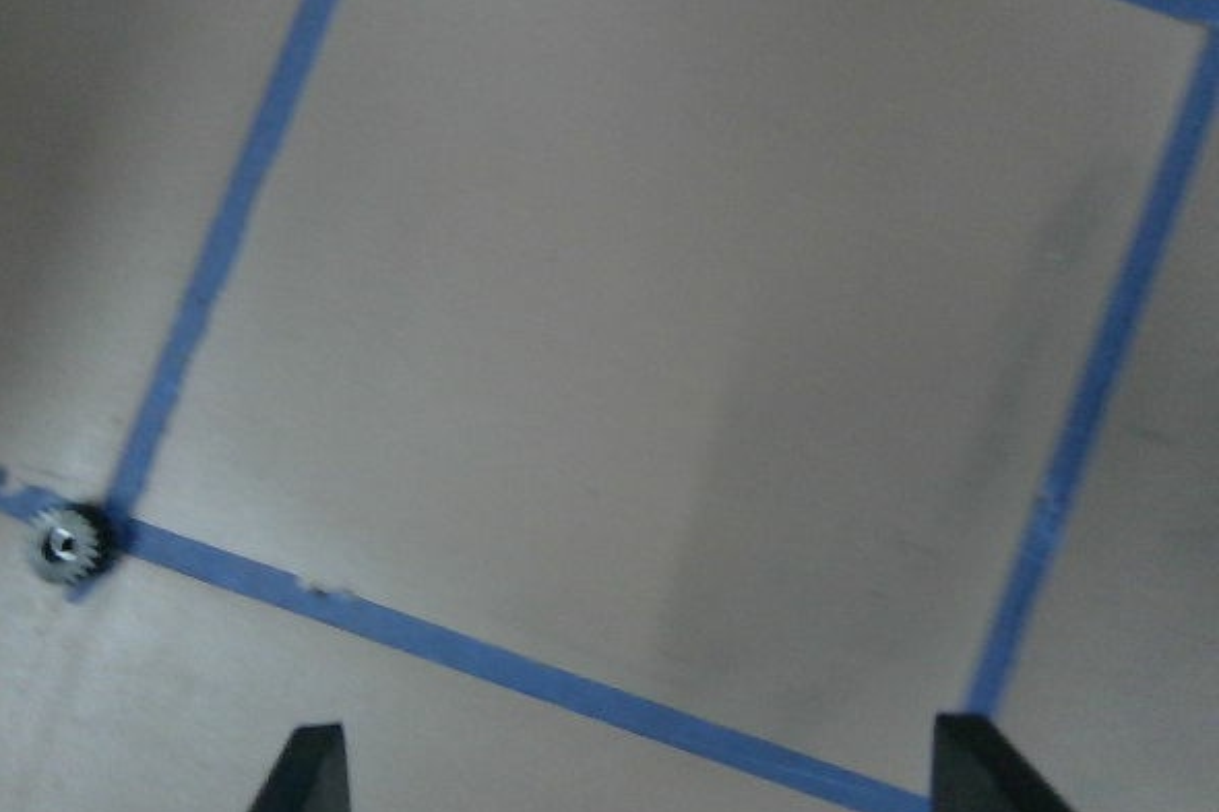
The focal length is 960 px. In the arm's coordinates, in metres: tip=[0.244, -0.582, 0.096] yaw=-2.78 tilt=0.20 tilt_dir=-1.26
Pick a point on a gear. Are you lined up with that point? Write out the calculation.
Gear: at (69, 548)
Where the gripper would land: (606, 640)
Error right in the picture ≈ -0.149 m
Error up in the picture ≈ 0.028 m
Picture right, in the arm's axes = (cos(yaw), sin(yaw)) = (cos(-2.78), sin(-2.78)) = (-0.935, -0.354)
Picture up, in the arm's axes = (-sin(yaw), cos(yaw)) = (0.354, -0.935)
Move = error right × picture right + error up × picture up = -0.149 × (-0.935, -0.354) + 0.028 × (0.354, -0.935) = (0.149, 0.027) m
Goal = tip + move = (0.244, -0.582) + (0.149, 0.027) = (0.393, -0.555) m
Length of the move = √(0.149² + 0.027²) = 0.151 m
Lined up (within 0.02 m)? 0.151 ≥ 0.02, so no
